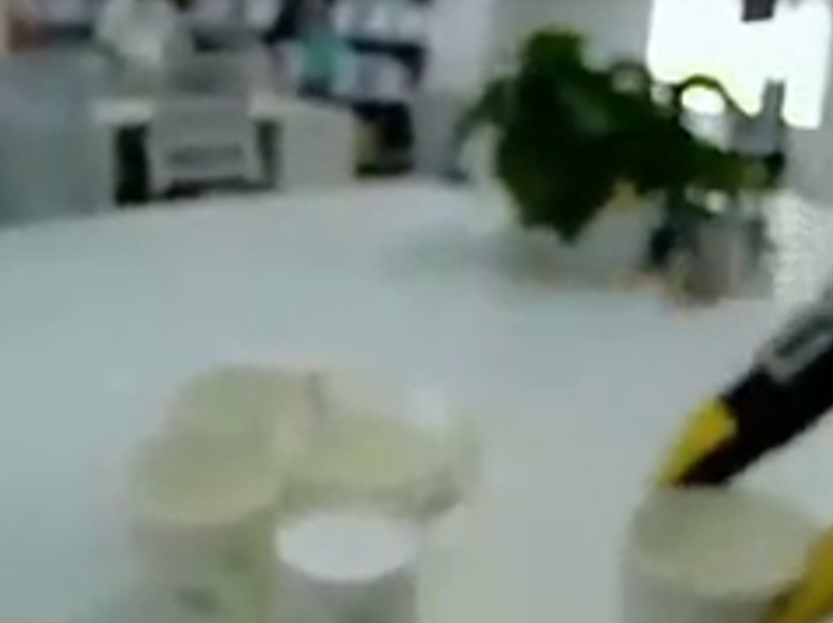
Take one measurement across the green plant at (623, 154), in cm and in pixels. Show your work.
Physical span ≈ 34.3 cm
Edge pixels: (477, 105), (739, 193)
Span in the image = √((739 - 477)² + (193 - 105)²) = 276 px
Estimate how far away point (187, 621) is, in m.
0.28
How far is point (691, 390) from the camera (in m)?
0.63
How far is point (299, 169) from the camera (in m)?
3.20
